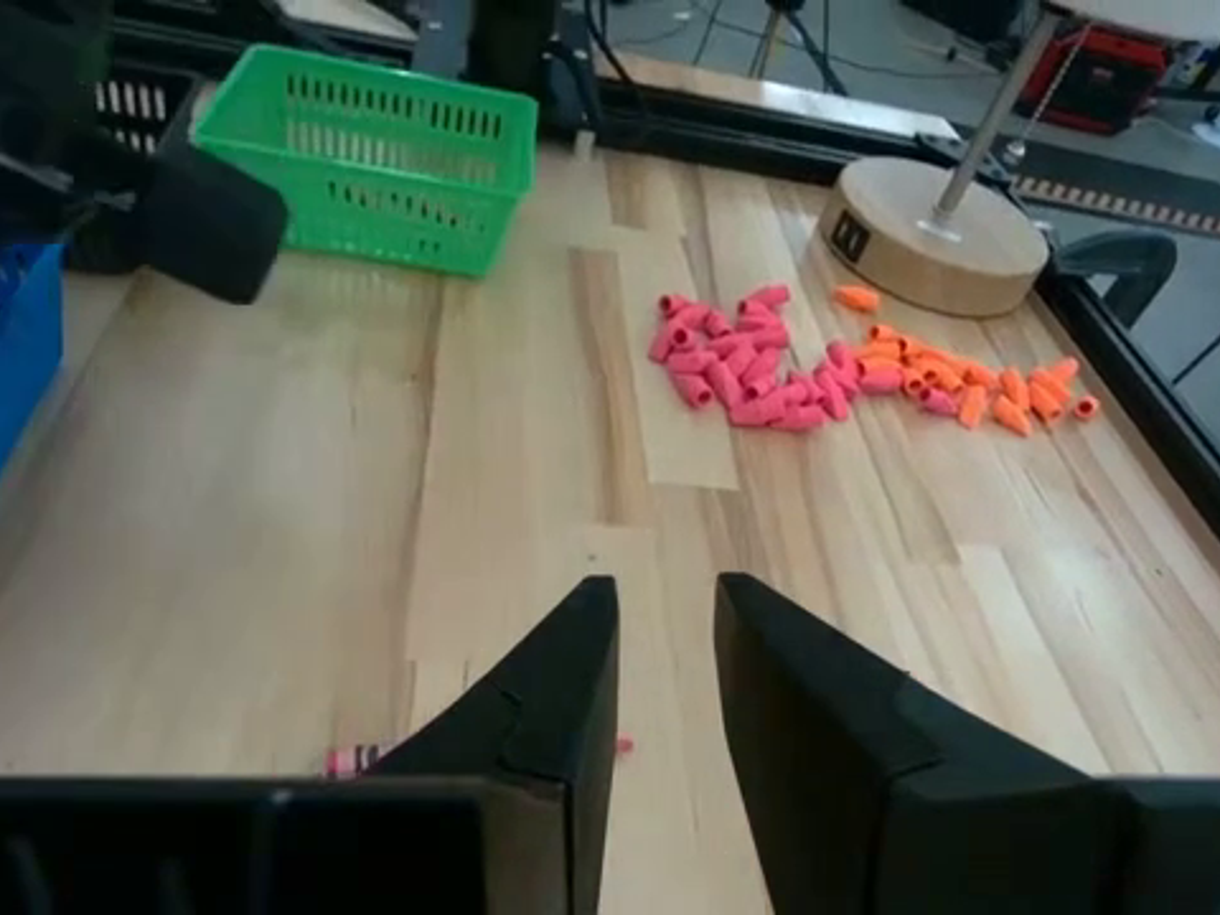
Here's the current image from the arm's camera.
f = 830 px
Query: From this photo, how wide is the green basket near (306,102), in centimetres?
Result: roughly 14.9 centimetres
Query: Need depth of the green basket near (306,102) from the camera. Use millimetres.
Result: roughly 458 millimetres
